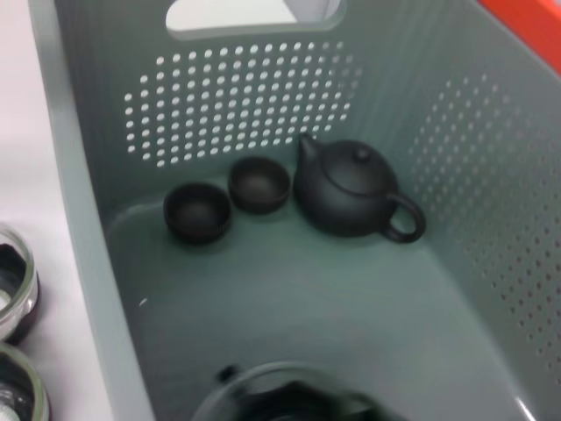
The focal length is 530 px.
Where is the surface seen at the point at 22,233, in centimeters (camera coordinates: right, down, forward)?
(-17.6, 1.3, 35.8)

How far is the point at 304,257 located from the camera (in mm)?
405

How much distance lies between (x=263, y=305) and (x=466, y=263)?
0.511 feet

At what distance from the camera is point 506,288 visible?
14.58 inches

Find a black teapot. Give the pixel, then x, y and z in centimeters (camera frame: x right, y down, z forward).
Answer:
(351, 189), at (4.9, -1.8, 39.7)

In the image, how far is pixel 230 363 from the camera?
342 mm

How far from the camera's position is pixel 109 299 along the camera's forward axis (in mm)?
176

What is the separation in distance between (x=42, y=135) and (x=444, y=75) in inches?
12.04

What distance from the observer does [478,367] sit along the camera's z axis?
376mm

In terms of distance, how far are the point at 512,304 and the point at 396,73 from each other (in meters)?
0.19

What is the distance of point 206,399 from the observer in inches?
12.82

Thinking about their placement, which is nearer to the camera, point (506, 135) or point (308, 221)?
point (506, 135)

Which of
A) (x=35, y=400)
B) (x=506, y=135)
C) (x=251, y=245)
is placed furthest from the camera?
(x=251, y=245)

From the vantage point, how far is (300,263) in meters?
0.40

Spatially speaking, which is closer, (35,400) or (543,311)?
(35,400)

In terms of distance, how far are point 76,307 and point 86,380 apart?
0.05m

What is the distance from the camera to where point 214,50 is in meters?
0.33

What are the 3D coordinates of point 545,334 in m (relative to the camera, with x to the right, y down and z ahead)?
(0.168, 0.079, 0.348)
